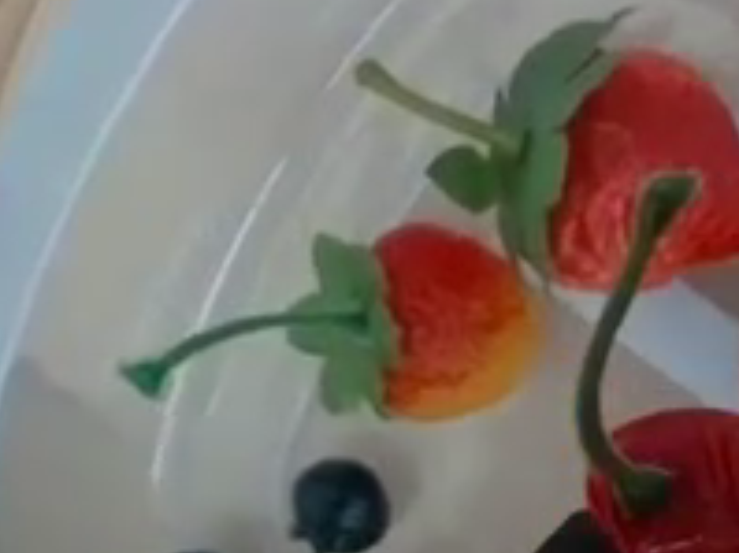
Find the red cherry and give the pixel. (x=707, y=525)
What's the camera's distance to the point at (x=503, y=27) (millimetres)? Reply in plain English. Roughly 178 mm from the viewpoint.
